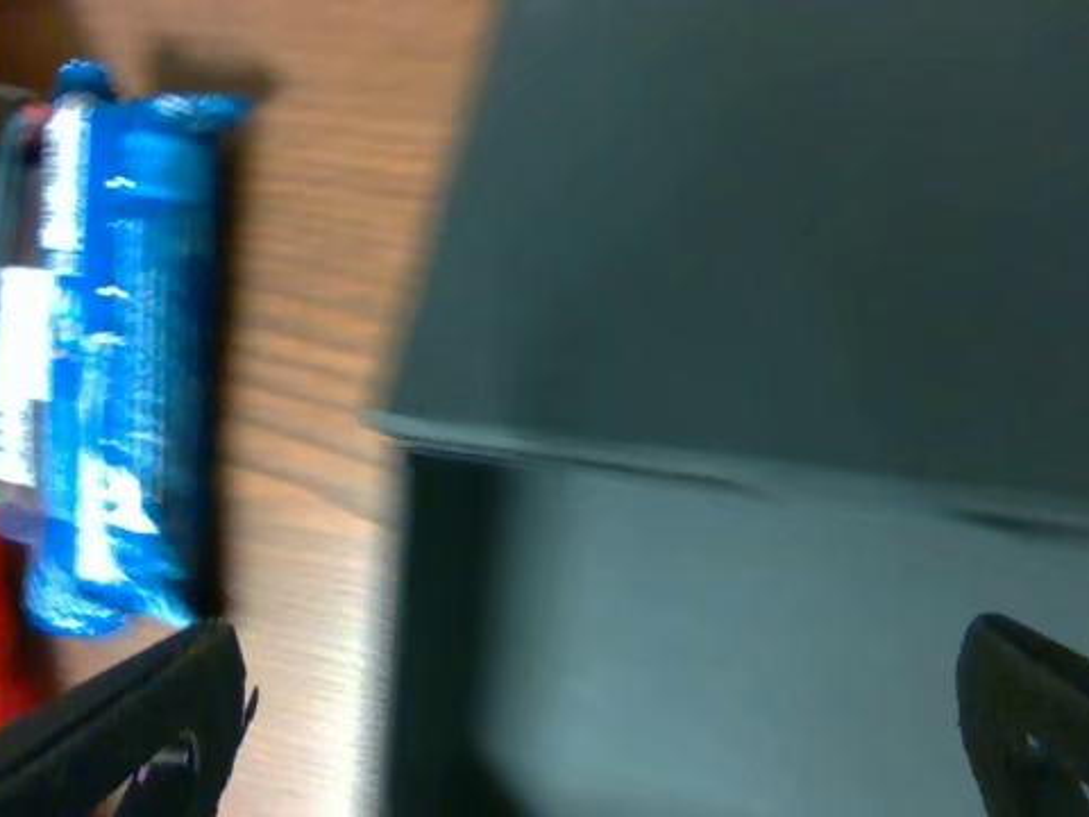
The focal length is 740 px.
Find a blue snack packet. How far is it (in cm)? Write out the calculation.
Location: (130, 423)
Endpoints: (102, 632), (153, 99)
Apparent size = √((153 − 102)² + (632 − 99)²) = 535 px
Real size ≈ 16.4 cm
Distance = focal length × real size / apparent size = 740 × 16.4 / 535 = 22.7 cm
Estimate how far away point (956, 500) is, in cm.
13.2
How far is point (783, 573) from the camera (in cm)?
21.6
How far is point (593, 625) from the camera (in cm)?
22.8
